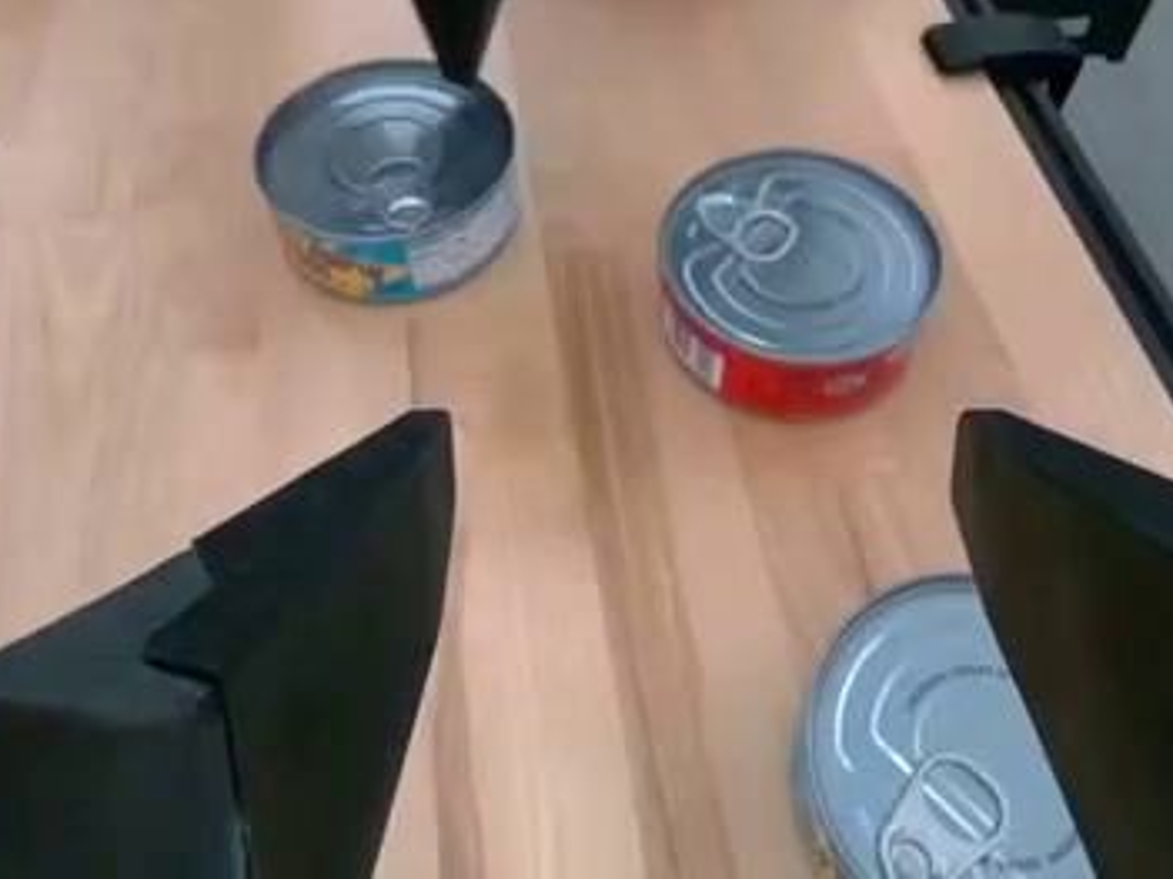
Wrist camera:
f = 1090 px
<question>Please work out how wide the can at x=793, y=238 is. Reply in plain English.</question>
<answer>For the can at x=793, y=238, the width is 0.080 m.</answer>
